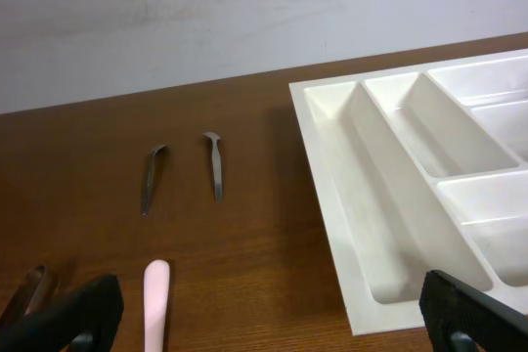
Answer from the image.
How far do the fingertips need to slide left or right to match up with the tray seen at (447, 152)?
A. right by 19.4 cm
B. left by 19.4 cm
A

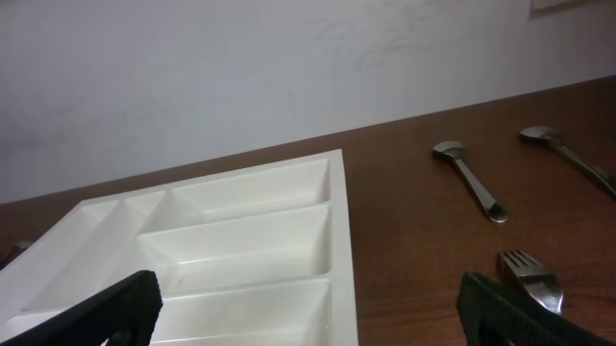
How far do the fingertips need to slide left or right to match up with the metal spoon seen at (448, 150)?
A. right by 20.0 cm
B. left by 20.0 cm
A

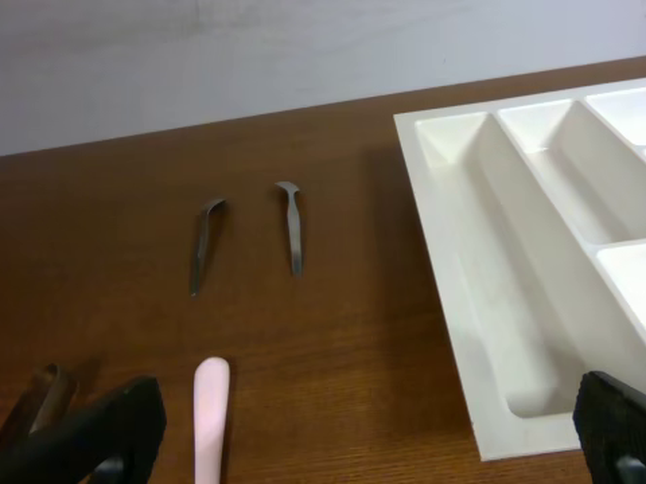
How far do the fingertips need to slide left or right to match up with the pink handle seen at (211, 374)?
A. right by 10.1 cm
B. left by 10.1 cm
B

